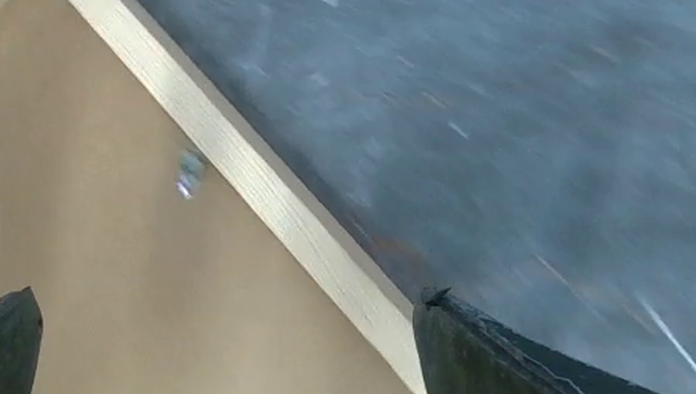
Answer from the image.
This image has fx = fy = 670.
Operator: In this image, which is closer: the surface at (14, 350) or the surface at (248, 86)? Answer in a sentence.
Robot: The surface at (14, 350) is in front.
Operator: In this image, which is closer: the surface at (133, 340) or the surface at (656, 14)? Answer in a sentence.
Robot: The surface at (656, 14) is in front.
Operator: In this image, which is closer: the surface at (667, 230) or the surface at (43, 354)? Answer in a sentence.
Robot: The surface at (667, 230) is in front.
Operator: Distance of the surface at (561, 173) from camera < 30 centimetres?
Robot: Yep.
